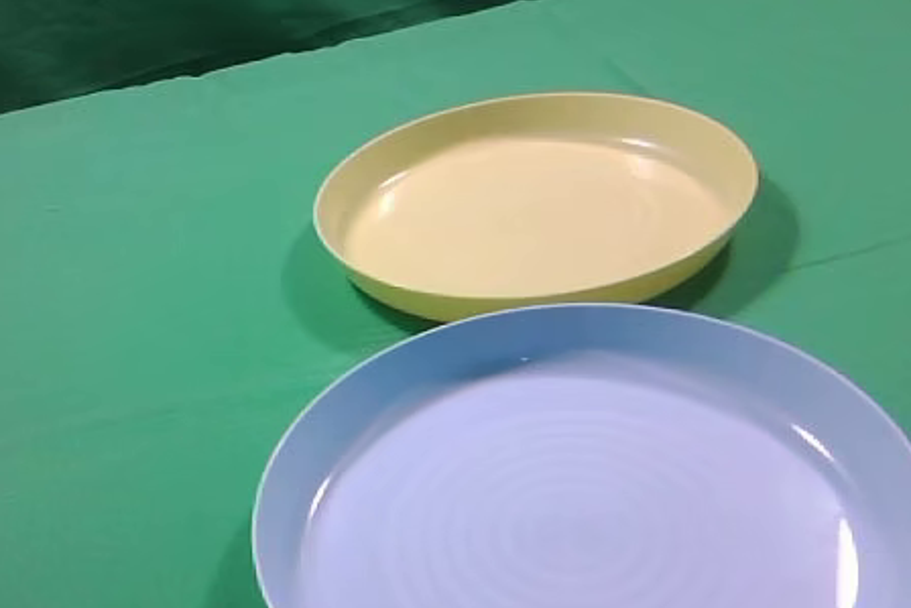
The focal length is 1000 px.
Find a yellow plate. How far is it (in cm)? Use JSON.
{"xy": [489, 206], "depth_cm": 49.1}
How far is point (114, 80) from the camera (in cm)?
77.6
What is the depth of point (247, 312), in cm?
45.6
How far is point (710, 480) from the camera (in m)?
0.326
